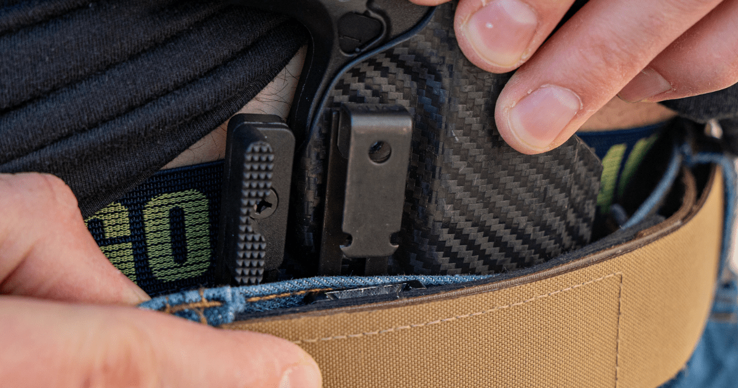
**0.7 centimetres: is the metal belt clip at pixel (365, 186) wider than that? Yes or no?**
yes

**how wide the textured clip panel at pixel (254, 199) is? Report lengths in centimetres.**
I'd estimate 1.4 centimetres.

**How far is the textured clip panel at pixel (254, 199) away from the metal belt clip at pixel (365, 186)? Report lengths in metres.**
Around 0.026 metres.

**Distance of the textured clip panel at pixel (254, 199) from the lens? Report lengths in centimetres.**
I'd say 14.5 centimetres.

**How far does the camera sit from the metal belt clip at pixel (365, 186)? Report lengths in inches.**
The depth is 6.2 inches.

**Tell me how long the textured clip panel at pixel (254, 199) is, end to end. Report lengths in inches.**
That's around 1.5 inches.

